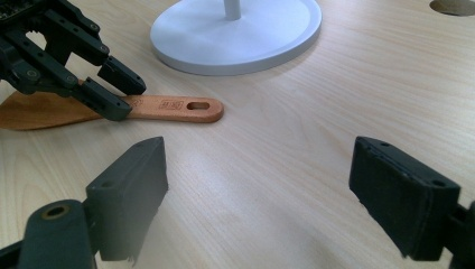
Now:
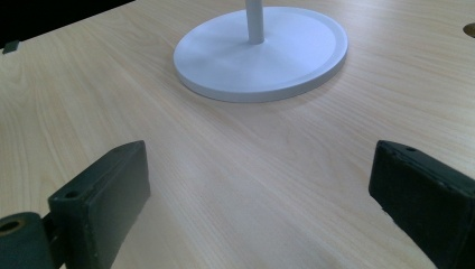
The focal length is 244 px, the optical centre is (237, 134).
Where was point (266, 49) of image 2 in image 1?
[241, 25]
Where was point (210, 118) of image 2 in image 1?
[186, 91]
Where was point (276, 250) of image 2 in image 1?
[247, 205]
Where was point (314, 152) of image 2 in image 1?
[286, 118]
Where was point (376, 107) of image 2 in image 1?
[346, 76]
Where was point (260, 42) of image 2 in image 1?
[237, 18]
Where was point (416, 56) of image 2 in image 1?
[385, 29]
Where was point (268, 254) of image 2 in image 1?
[240, 209]
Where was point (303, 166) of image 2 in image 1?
[275, 131]
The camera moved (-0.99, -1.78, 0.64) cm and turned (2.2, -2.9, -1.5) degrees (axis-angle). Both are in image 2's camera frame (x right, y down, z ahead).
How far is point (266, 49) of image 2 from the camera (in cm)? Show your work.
Same point in image 1: (241, 25)
Lens distortion: small
Corrected for the turn = (241, 25) rotated by (-2.2, 2.9, 1.5) degrees = (256, 36)
Disparity in y = 36 - 49 = -13 px
Pixels from centre = 36 - 134 = -98 px
Depth = (focal length · move down - pixels from centre · move ahead) / disparity = (244 · (-1.78) - (-98) · 0.64) / (-13) = (-434.32 - (-62.72)) / (-13) = -371.6 / (-13) = 28.6 cm
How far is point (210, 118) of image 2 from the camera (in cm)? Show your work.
Same point in image 1: (186, 91)
Lens distortion: small
Corrected for the turn = (186, 91) rotated by (-2.2, 2.9, 1.5) degrees = (200, 100)
Disparity in y = 100 - 118 = -18 px
Pixels from centre = 100 - 134 = -34 px
Depth = (focal length · move down - pixels from centre · move ahead) / disparity = (244 · (-1.78) - (-34) · 0.64) / (-18) = (-434.32 - (-21.76)) / (-18) = -412.56 / (-18) = 22.9 cm
